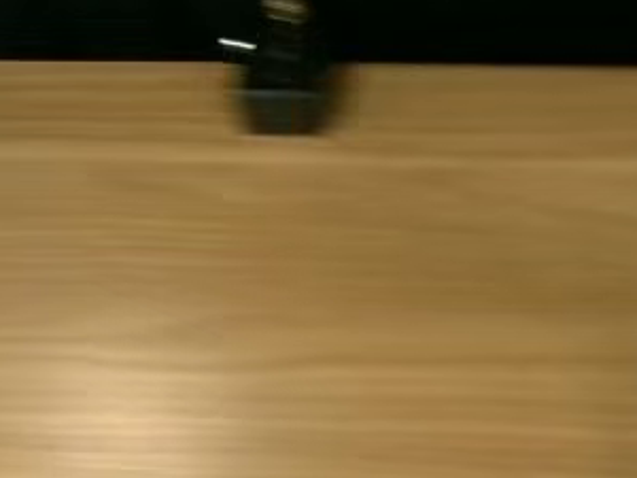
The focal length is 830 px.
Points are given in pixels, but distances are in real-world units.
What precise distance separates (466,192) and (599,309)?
0.280 feet

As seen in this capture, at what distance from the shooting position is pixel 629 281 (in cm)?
37.1

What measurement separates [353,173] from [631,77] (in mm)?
154

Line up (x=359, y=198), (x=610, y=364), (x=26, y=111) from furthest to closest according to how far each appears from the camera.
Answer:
1. (x=26, y=111)
2. (x=359, y=198)
3. (x=610, y=364)

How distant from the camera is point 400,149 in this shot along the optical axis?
0.421 m

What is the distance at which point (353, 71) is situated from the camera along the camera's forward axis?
44.9cm

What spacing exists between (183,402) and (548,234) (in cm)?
18.6

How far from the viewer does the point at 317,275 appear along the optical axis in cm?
39.3

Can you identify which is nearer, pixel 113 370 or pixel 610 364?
pixel 610 364

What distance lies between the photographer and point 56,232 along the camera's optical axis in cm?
42.3

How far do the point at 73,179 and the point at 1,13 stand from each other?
0.517ft

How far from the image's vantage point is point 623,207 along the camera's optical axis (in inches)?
15.32

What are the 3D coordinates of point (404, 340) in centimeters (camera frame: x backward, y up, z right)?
(-37.1, -4.6, 3.9)

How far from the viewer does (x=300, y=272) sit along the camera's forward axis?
39.4 cm

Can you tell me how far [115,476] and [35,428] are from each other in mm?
47

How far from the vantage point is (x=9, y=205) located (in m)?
0.435

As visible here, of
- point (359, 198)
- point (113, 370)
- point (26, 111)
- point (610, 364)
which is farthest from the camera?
point (26, 111)

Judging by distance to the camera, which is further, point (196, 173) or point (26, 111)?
point (26, 111)

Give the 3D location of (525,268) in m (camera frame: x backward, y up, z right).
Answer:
(-0.380, -0.014, 0.096)

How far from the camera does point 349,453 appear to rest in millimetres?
350

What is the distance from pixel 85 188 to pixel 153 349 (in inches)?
4.02

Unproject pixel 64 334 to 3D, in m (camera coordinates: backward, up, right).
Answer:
(-0.395, -0.046, -0.120)
